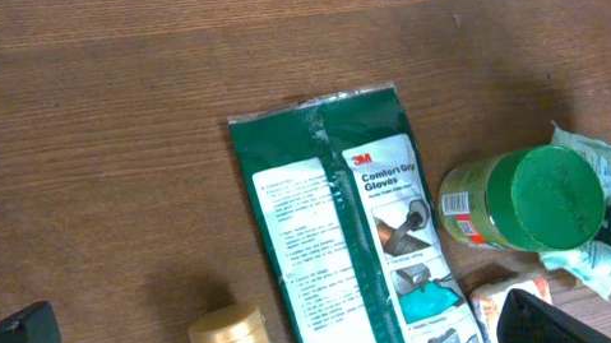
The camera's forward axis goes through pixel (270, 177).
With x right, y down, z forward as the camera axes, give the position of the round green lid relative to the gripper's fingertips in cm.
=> [17.0, -2.6, 15.7]
